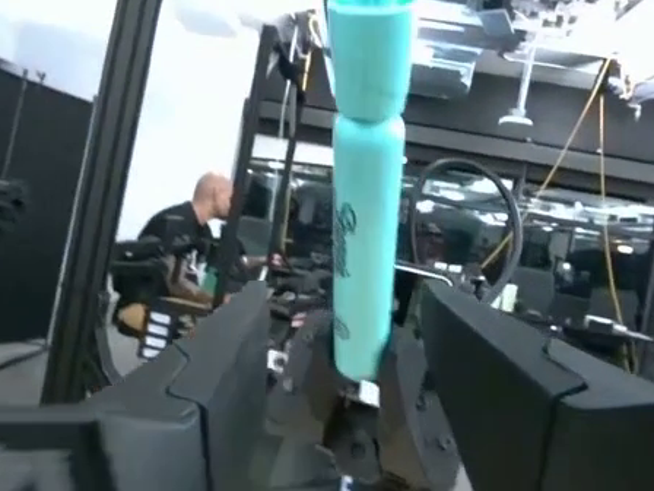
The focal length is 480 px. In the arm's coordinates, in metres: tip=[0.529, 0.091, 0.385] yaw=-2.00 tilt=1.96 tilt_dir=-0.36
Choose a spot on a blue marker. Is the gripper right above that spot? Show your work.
Blue marker: at (372, 21)
Spot straight below the gripper: (355, 305)
Offset right in the image ≈ -0.007 m (measured in the arm's xy plane; from this camera angle, the point appears right of the landing spot)
Offset up in the image ≈ -0.021 m (measured in the arm's xy plane; from this camera angle, the point appears above the landing spot)
Image right, in the arm's axes = (cos(yaw), sin(yaw)) = (cos(-2.00), sin(-2.00)) = (-0.416, -0.909)
Image up, in the arm's axes = (-sin(yaw), cos(yaw)) = (0.909, -0.416)
Move = offset right * image right + offset up * image up = -0.007 * (-0.416, -0.909) + (-0.021) * (0.909, -0.416) = (-0.016, 0.015) m
New position = tip + move = (0.529, 0.091) + (-0.016, 0.015) = (0.513, 0.106) m
Length of the move = sqrt((-0.016)^2 + 0.015^2) = 0.022 m
Lined up (within 0.02 m)? 0.022 >= 0.02, so no
